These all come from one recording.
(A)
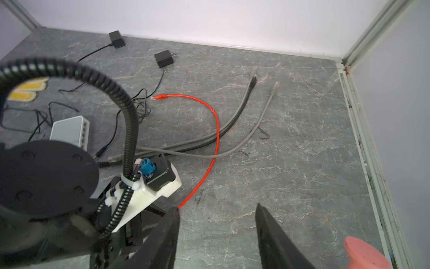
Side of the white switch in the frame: left.
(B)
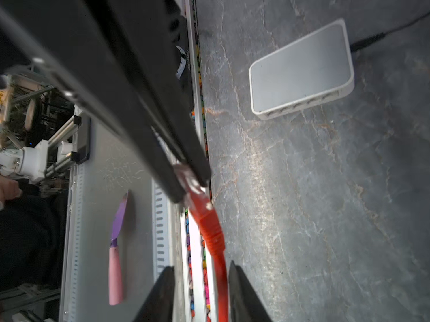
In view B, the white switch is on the right.
